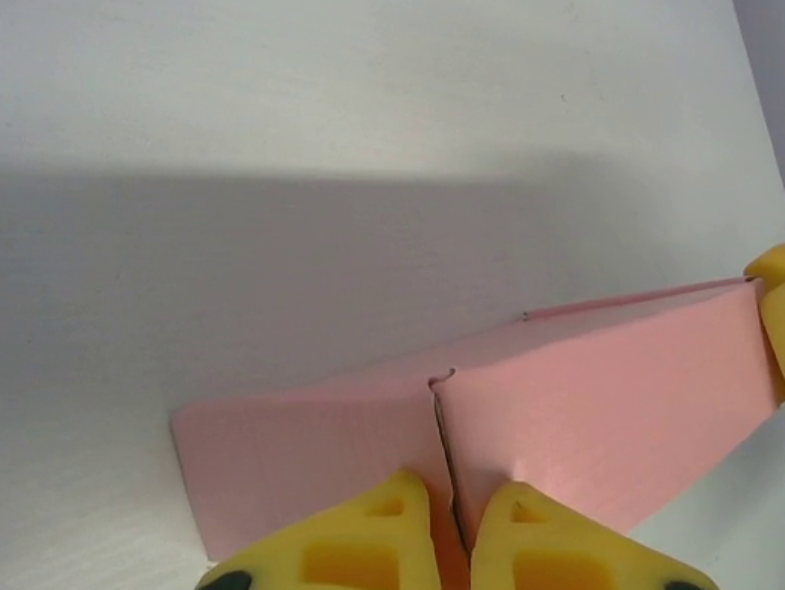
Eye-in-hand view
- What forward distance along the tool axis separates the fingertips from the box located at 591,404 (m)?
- 0.025 m
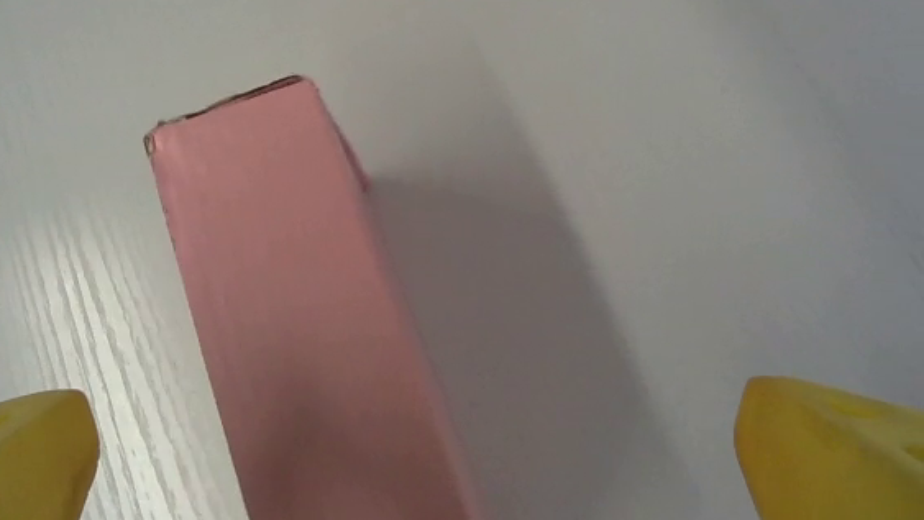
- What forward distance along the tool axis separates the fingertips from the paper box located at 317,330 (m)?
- 0.032 m
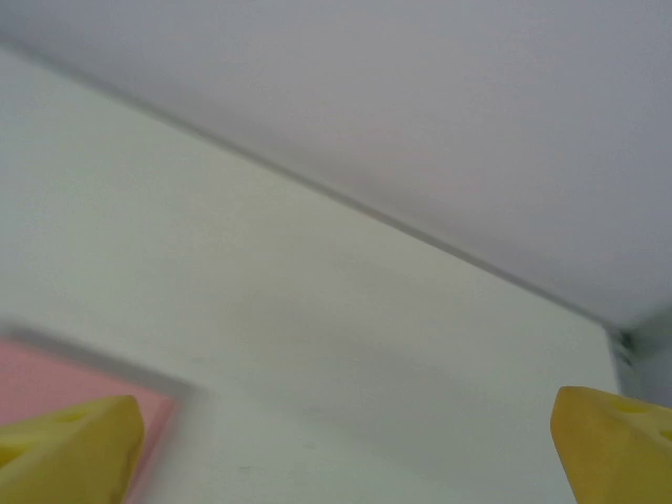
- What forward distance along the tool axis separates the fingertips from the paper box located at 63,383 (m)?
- 0.157 m
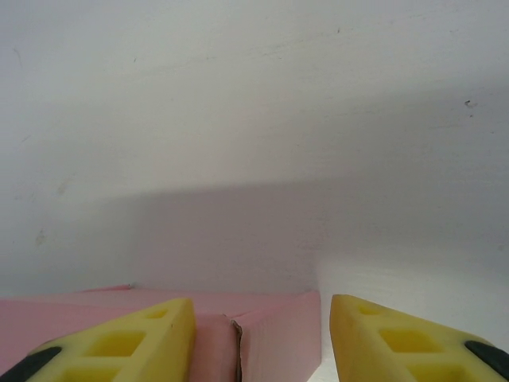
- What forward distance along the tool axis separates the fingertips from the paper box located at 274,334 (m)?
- 0.011 m
